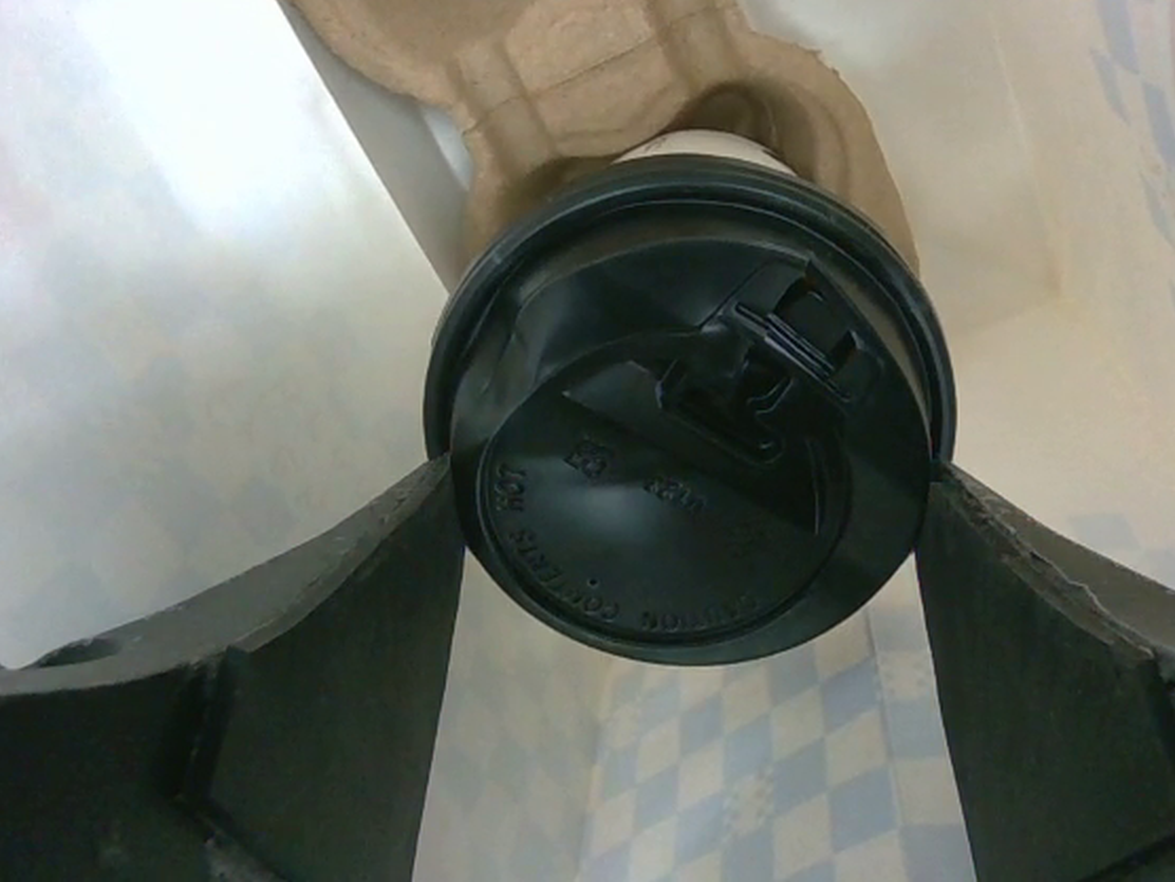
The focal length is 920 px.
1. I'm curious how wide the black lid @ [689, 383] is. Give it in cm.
about 8.0 centimetres
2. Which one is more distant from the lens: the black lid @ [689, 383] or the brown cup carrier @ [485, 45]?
the brown cup carrier
